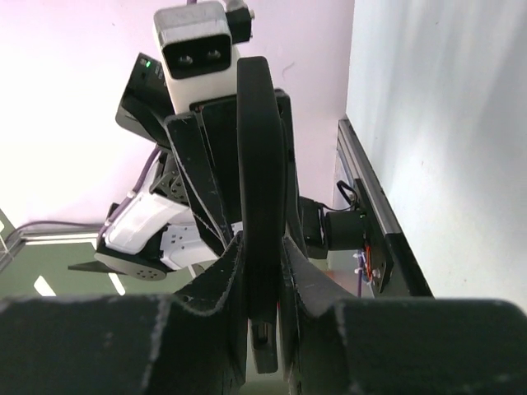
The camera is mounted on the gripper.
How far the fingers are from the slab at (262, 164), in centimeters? roughly 6.7 centimeters
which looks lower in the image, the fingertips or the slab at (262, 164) the fingertips
